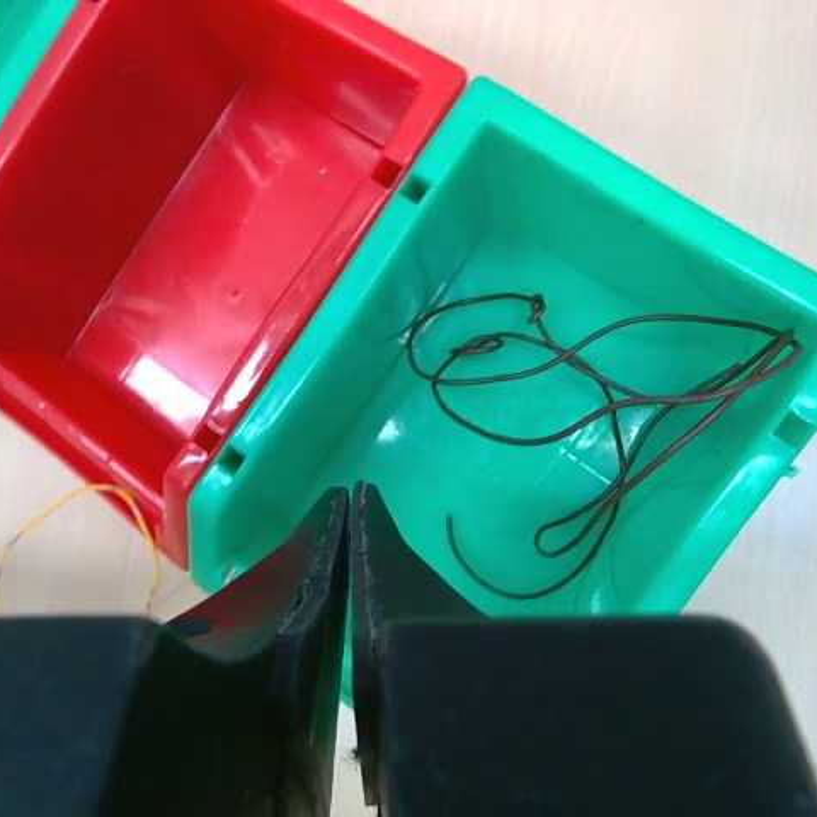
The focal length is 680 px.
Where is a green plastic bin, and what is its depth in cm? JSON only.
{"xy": [513, 203], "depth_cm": 21.5}
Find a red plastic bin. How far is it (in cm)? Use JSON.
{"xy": [194, 160], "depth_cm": 27.7}
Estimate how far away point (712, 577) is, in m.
0.233
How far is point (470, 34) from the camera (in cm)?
26.3
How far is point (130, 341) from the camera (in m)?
0.279
